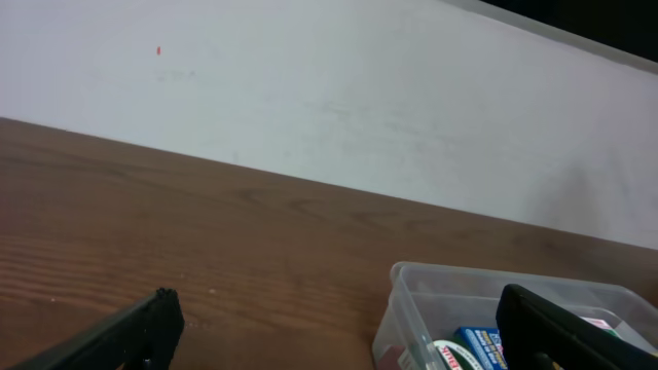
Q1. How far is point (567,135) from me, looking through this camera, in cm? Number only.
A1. 64.3

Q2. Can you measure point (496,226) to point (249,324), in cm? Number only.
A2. 54.4

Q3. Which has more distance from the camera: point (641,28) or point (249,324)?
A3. point (641,28)

